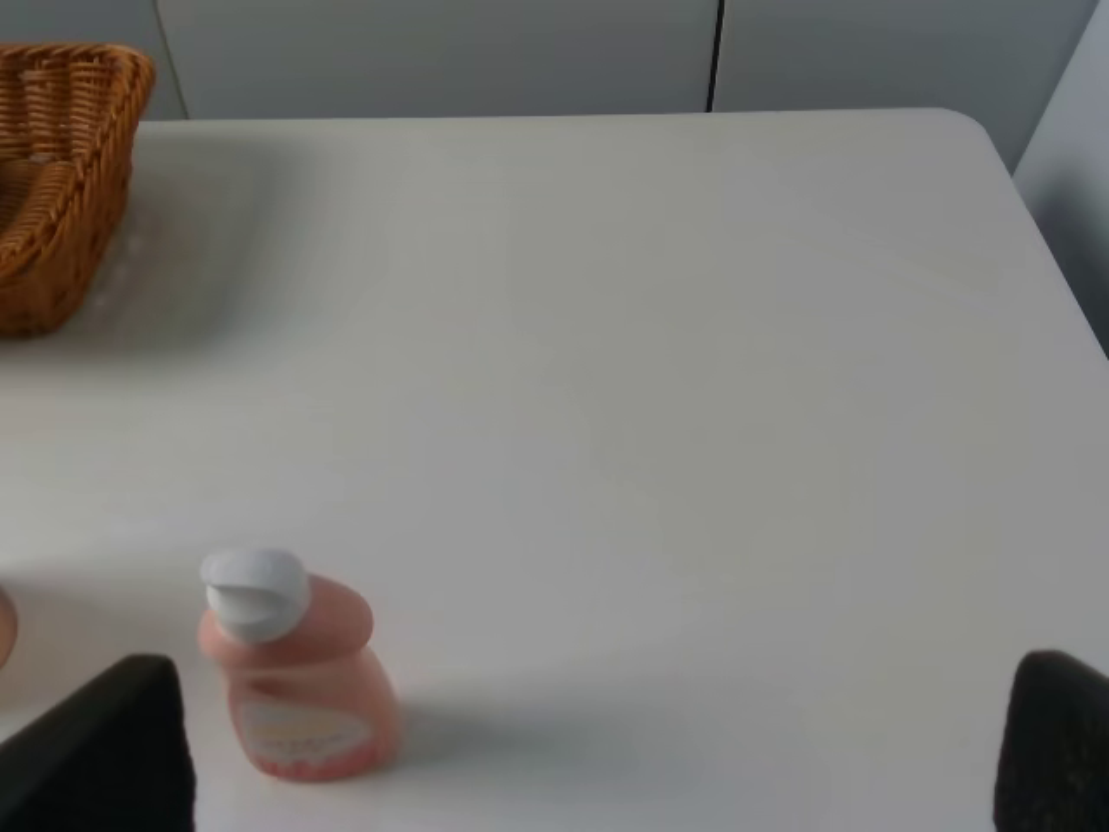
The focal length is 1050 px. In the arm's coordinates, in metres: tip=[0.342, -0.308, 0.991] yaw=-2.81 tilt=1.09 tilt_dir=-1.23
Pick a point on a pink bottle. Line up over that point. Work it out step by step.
Pink bottle: pixel (297, 685)
Going straight down, the gripper lands: below the image
Error right in the image ≈ -0.080 m
Error up in the image ≈ 0.093 m
Image right, in the arm's axes = (cos(yaw), sin(yaw)) = (cos(-2.81), sin(-2.81)) = (-0.946, -0.326)
Image up, in the arm's axes = (-sin(yaw), cos(yaw)) = (0.326, -0.946)
Move = error right * image right + error up * image up = -0.080 * (-0.946, -0.326) + 0.093 * (0.326, -0.946) = (0.106, -0.062) m
Goal = tip + move = (0.342, -0.308) + (0.106, -0.062) = (0.448, -0.370) m
Length of the move = sqrt(0.106^2 + (-0.062)^2) = 0.123 m
Lined up before moving (within 0.02 m)? 0.123 >= 0.02, so no
